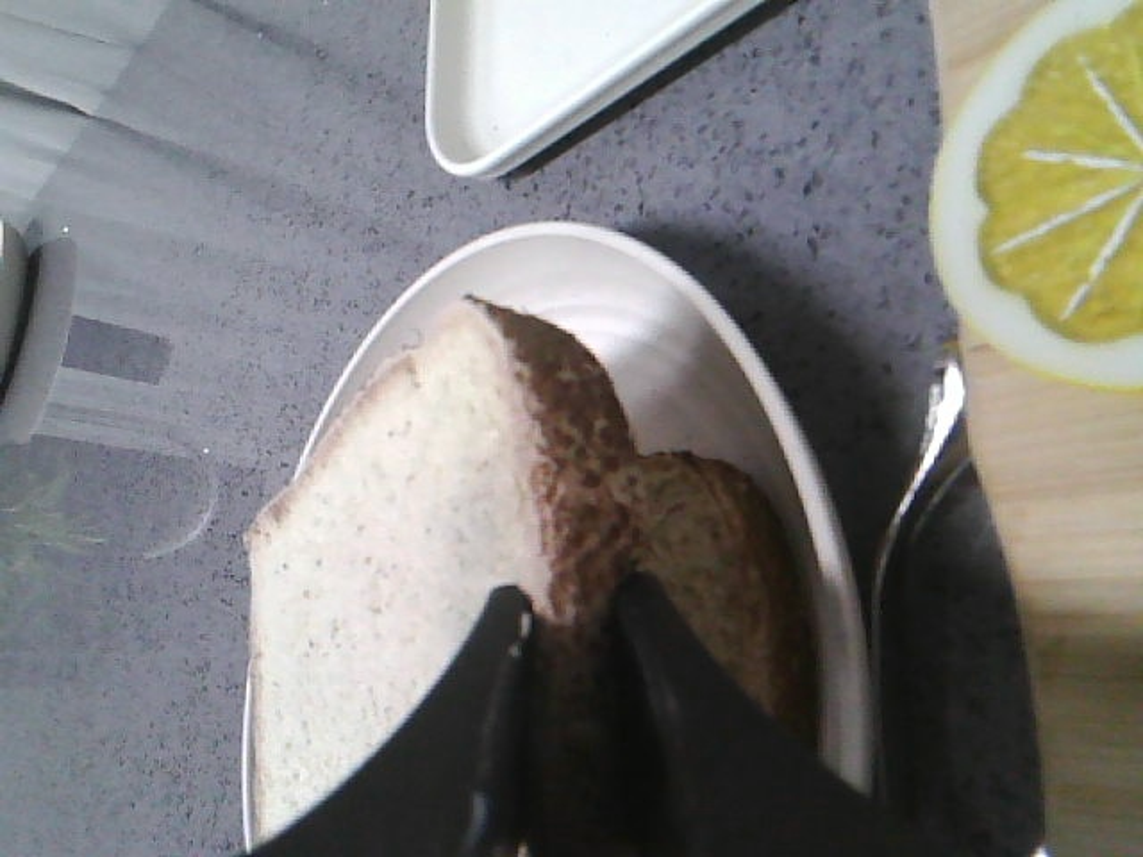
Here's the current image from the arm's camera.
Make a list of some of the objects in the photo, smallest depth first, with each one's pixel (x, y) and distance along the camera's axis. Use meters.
- wooden cutting board: [1059, 465], 0.117 m
- lemon slice: [1036, 213], 0.123 m
- bread slice: [492, 452], 0.125 m
- metal spoon: [943, 454], 0.134 m
- white plate: [683, 372], 0.183 m
- white plate: [506, 81], 0.269 m

